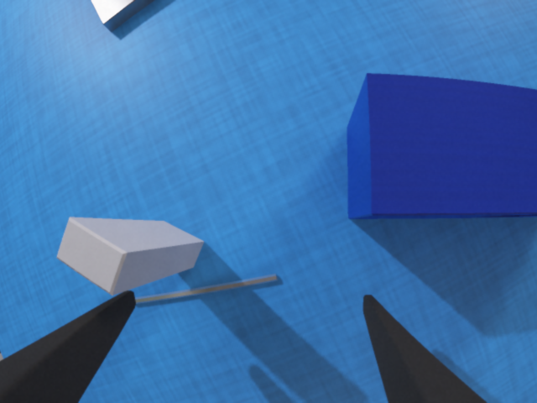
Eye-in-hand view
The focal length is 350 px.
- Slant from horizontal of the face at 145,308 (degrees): 0
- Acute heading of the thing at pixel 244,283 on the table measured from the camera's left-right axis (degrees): 12
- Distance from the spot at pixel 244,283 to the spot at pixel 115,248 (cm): 7.9
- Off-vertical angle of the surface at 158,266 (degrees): 0
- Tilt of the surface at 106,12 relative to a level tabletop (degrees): 0
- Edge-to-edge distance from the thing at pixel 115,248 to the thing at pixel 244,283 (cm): 1.0
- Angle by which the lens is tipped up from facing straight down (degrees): 8
